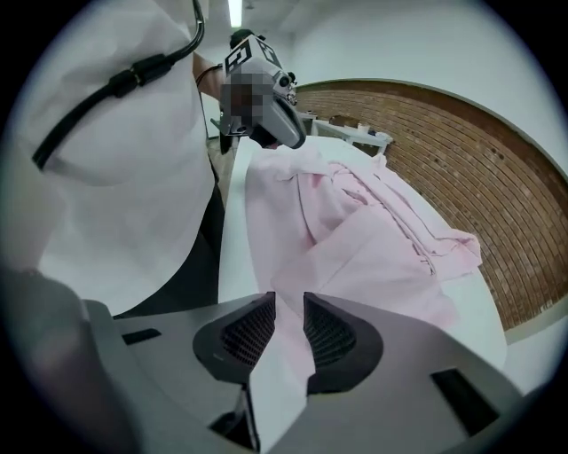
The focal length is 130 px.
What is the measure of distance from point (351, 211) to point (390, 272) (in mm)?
122

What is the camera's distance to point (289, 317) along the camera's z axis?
0.120 metres

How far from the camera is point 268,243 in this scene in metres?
0.186

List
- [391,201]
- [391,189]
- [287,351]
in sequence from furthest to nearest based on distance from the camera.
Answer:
[391,189] → [391,201] → [287,351]

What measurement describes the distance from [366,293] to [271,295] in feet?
0.382

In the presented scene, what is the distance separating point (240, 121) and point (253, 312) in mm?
260

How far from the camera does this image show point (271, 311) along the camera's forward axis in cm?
10.1

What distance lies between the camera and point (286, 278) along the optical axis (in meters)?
0.150

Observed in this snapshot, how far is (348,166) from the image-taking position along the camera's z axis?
375 millimetres

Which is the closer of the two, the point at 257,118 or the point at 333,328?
the point at 333,328

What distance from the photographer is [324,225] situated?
211 mm

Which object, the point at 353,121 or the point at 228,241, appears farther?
the point at 353,121

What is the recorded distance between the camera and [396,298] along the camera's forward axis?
142 millimetres

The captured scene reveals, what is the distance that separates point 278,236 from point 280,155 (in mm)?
329

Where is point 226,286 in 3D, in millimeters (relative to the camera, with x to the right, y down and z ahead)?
(-73, 70, 146)

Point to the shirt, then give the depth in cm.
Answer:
(355, 223), 20.3 cm

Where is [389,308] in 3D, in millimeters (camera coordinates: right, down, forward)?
(133, 103, 135)

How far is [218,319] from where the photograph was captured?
0.208 ft
